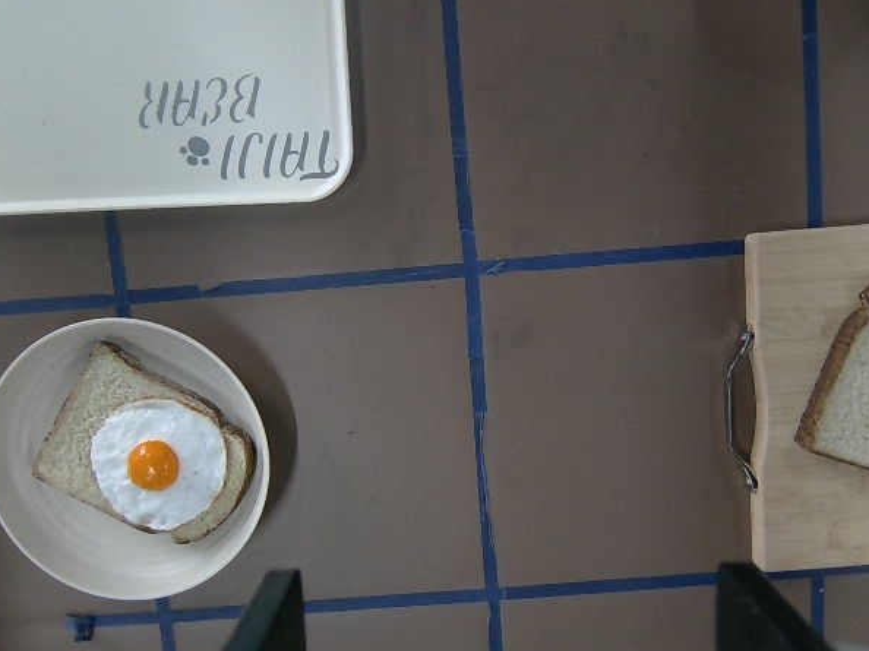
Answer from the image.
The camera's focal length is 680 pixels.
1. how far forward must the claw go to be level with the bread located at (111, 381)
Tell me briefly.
About 0.299 m.
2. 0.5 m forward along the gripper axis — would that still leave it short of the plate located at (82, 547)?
No.
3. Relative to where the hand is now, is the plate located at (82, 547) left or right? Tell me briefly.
Left, that's it.
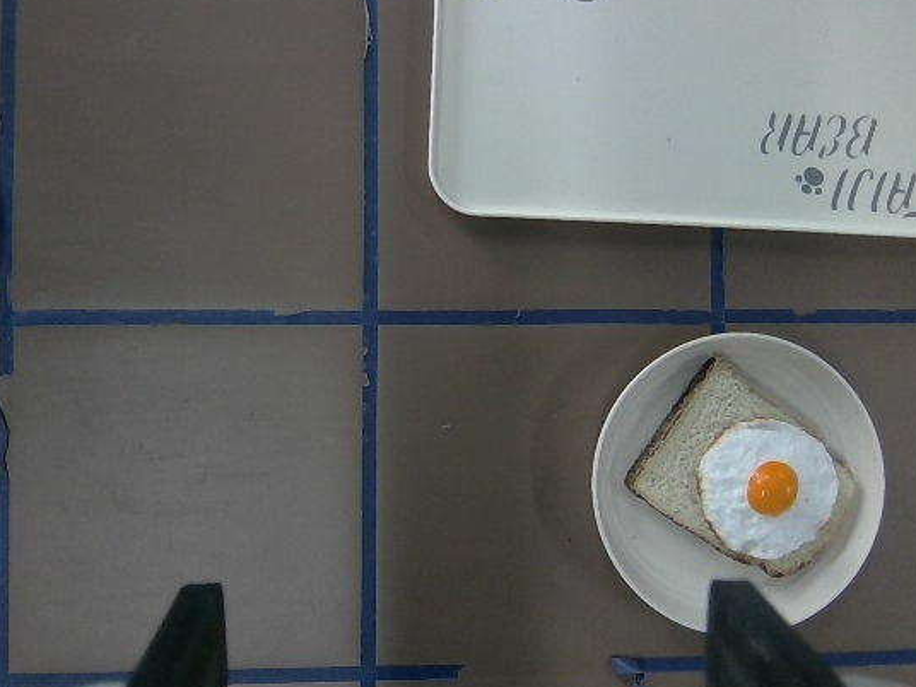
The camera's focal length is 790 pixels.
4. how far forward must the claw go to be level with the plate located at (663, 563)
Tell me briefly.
About 0.358 m.
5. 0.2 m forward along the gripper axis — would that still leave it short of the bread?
Yes.
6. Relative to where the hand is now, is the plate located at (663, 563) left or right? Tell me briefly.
Right, that's it.
